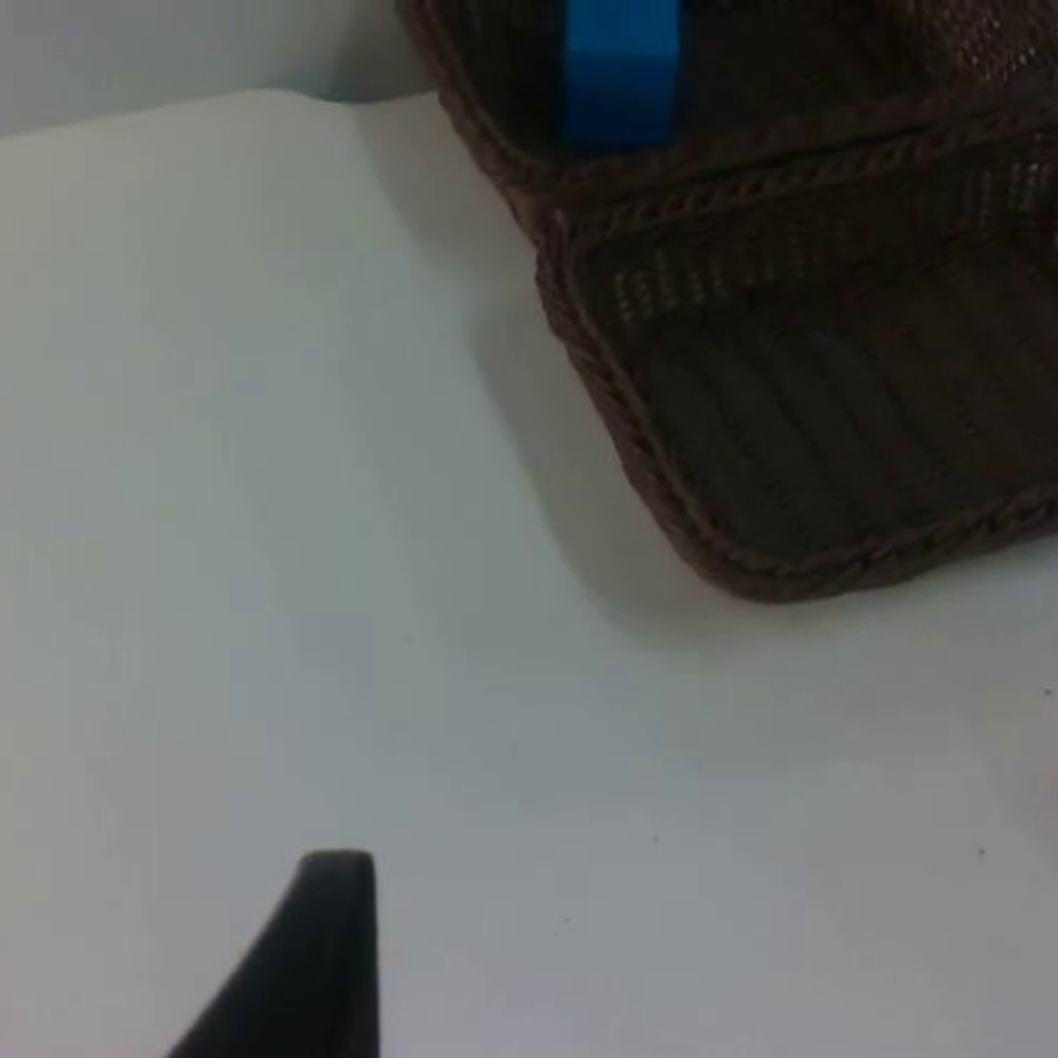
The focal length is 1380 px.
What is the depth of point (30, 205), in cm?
65.1
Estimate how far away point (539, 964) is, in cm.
45.4
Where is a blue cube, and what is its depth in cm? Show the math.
Location: (622, 43)
Endpoints: (566, 75), (676, 75)
Apparent size = 676 - 566 = 110 px
Physical size: about 4.8 cm
Distance from the camera = focal length * physical size / apparent size = 1380 * 4.8 / 110 = 60.2 cm
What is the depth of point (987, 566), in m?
0.540
